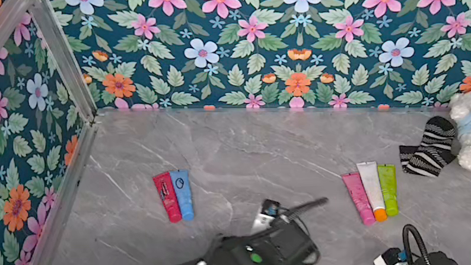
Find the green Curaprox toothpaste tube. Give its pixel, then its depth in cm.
(387, 172), 108.2 cm
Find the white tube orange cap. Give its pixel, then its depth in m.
(371, 176), 1.062 m
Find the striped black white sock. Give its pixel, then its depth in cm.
(439, 146), 111.8 cm
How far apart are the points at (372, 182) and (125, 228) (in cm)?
58.9
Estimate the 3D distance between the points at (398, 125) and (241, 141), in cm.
43.7
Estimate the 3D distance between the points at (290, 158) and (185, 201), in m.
0.29
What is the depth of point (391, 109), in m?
1.26
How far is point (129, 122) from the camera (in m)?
1.20
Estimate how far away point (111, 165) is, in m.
1.10
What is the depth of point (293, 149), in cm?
113.9
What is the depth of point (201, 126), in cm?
119.2
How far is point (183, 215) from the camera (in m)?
0.99
